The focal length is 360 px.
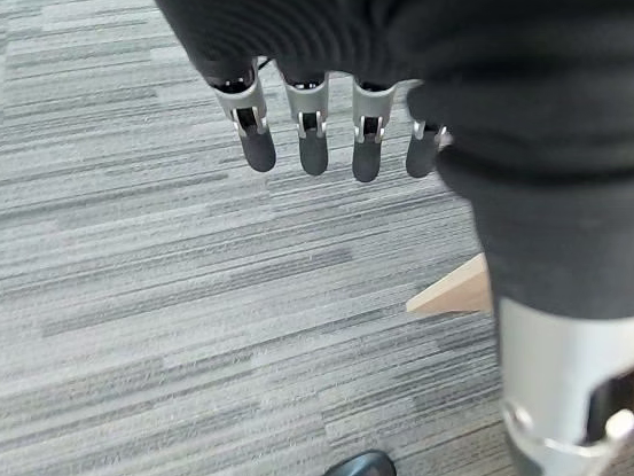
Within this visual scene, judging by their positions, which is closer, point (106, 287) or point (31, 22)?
point (106, 287)

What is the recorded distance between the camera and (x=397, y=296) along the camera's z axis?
59.0 cm

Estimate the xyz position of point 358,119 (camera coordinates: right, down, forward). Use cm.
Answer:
(1.9, -5.3, 16.3)

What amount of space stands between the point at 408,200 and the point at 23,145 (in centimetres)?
68.7

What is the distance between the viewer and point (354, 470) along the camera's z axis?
483 mm

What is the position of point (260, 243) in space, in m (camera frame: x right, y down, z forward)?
(-0.095, 0.010, 0.609)

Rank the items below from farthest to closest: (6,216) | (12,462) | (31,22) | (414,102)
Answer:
(31,22) > (6,216) > (12,462) > (414,102)

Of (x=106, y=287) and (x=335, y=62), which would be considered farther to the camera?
(x=106, y=287)

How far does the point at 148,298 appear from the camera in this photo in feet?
1.859

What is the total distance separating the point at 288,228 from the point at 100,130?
387 millimetres

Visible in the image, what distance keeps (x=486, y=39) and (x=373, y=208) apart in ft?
1.976

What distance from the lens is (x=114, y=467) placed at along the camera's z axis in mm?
489

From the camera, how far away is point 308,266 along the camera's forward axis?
0.600 meters

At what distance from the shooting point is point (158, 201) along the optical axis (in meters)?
0.623

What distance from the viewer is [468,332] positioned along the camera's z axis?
1.885 ft

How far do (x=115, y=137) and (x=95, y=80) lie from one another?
137mm

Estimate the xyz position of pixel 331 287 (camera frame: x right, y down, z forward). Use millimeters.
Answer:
(25, 82, 590)

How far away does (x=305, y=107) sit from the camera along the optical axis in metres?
0.160

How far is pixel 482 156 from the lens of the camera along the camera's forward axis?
2.38 inches

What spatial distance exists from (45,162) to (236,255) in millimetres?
372

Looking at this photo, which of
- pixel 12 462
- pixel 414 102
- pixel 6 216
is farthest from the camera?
pixel 6 216

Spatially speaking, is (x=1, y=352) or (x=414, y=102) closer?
(x=414, y=102)

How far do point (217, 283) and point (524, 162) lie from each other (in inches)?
22.34
